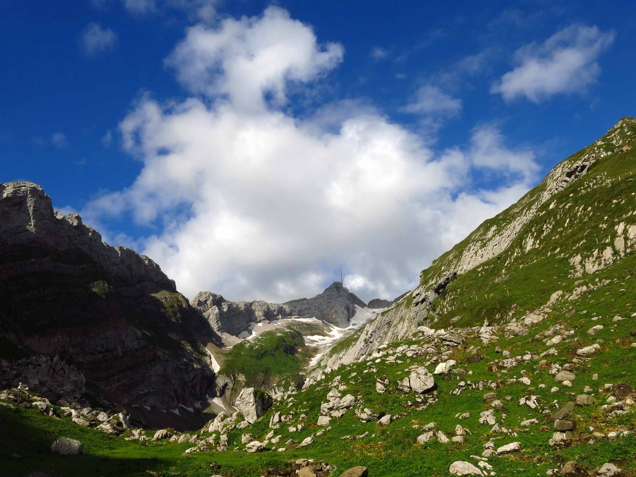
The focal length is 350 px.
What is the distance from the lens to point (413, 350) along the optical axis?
158ft

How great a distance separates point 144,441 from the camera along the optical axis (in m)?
43.0

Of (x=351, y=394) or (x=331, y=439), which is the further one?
(x=351, y=394)

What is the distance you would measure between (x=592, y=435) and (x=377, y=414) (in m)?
17.8

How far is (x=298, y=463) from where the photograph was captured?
82.4 feet

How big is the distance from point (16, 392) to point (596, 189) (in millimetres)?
113978

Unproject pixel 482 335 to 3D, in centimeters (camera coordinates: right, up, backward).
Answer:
(2151, -1275, -4597)

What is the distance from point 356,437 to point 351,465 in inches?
256

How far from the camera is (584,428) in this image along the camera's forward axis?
817 inches

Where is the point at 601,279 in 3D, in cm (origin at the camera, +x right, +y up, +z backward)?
(3976, -579, -4922)

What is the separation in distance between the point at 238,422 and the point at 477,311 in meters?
53.9

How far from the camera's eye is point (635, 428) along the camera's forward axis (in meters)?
19.1

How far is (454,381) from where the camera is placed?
36000 mm

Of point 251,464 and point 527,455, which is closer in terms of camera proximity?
point 527,455

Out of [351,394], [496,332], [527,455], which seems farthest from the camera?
[496,332]

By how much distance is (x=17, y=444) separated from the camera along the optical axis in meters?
31.2

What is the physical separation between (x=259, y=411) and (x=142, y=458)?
594 inches

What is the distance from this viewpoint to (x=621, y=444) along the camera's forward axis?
1809 cm

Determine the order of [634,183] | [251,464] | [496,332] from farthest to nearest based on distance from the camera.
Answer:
1. [634,183]
2. [496,332]
3. [251,464]

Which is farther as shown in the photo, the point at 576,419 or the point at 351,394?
the point at 351,394

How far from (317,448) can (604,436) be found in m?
20.3

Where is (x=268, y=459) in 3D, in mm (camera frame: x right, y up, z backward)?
(-3860, -17248, -27391)

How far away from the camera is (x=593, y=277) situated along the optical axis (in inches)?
2029
